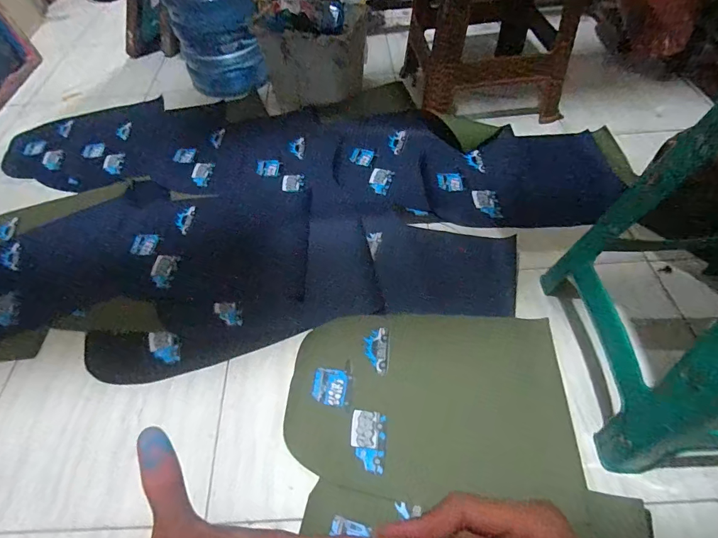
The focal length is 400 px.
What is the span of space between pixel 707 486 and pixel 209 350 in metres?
0.79

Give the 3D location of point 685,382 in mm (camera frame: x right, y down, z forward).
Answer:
(364, 127, 464)

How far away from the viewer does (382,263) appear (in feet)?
2.67

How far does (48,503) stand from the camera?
576mm

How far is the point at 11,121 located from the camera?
4.112 feet

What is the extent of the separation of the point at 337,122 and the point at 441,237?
1.561ft

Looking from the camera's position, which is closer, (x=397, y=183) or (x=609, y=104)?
(x=397, y=183)

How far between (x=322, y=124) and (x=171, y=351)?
71.6 cm

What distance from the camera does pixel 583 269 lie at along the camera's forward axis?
25.60 inches

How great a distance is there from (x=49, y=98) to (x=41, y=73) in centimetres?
10.8

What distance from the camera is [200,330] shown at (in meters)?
0.75

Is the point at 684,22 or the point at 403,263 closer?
the point at 403,263

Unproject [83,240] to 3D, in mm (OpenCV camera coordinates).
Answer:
(-602, -63, 849)

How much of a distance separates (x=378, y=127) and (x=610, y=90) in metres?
0.69

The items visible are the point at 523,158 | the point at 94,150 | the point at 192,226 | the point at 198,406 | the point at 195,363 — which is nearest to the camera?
the point at 198,406

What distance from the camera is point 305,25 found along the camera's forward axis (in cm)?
97.5

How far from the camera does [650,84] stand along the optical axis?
118.7 cm

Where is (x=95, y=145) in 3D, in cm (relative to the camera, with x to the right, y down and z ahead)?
(-76.3, -35.8, 112.7)

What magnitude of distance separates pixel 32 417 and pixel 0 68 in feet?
4.48

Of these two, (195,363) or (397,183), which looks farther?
(397,183)

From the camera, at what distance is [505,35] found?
1.26 metres

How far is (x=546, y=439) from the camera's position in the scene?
61.0 cm

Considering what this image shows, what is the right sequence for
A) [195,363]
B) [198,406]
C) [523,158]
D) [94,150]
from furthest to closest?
1. [94,150]
2. [523,158]
3. [195,363]
4. [198,406]
